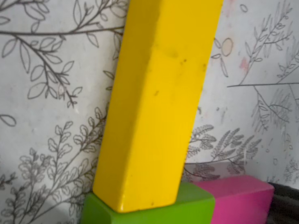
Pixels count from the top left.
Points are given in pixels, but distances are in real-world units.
The straight-line distance between the point at (217, 4) and the point at (55, 61) is 2.2 in.
Along the camera's viewing axis, the point at (168, 153) is 4.0 in out.
Looking through the camera, the point at (94, 215) is about 3.7 in away.
Straight-line distance, the point at (108, 63) to the point at (4, 28): 1.5 in.
